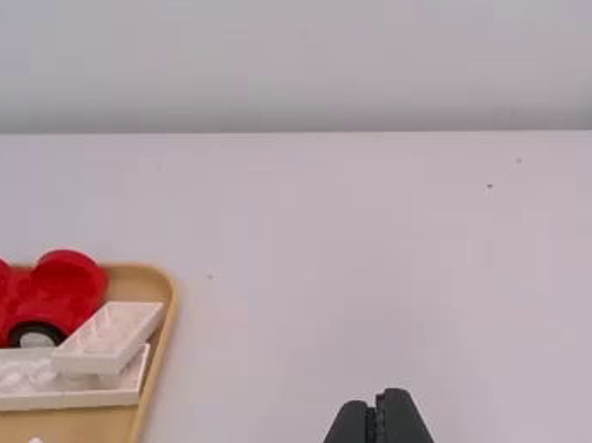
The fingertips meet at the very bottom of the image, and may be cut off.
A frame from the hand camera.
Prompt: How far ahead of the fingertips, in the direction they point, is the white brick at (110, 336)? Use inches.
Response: 7.8in

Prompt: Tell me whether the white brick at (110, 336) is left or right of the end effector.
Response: left

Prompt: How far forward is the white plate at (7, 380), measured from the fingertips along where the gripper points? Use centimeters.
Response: 17.3cm

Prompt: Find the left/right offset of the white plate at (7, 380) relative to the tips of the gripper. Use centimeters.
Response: left by 17.4cm

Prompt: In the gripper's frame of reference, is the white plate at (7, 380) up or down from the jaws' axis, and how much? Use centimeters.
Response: down by 14.7cm

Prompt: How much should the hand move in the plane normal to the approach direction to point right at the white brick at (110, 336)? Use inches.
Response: left by 5.2in; down by 5.5in

